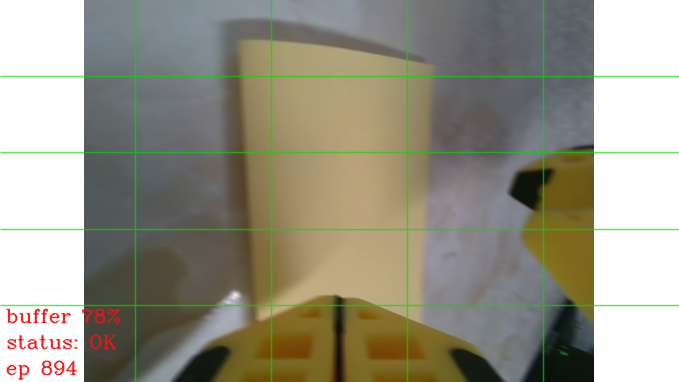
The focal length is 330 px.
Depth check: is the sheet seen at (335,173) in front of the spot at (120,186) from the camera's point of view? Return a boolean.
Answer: false
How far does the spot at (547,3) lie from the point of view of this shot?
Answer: 24.7 centimeters
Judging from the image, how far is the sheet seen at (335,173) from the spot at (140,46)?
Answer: 6.8 centimeters
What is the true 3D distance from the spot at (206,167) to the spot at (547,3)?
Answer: 28.3 centimeters
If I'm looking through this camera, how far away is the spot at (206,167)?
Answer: 8.9 centimeters
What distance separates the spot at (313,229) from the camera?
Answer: 11.6 centimeters
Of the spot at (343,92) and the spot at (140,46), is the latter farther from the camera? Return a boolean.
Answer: false
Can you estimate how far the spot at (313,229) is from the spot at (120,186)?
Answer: 6.0 centimeters
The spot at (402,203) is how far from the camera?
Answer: 15.2 centimeters
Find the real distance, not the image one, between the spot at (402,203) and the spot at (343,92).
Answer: 6.0 centimeters
